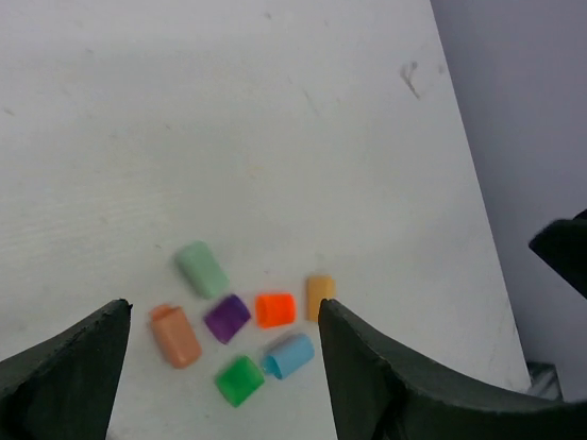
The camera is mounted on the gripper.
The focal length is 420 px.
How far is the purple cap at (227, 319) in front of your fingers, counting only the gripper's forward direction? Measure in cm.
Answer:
around 8.6 cm
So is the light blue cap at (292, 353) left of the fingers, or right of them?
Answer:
right
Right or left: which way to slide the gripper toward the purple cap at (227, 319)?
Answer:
left
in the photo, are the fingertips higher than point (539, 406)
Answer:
yes
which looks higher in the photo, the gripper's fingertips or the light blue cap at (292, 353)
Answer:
the gripper's fingertips
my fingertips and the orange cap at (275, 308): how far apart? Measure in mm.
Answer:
around 195 mm
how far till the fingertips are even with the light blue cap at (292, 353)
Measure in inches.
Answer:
around 3.0 in
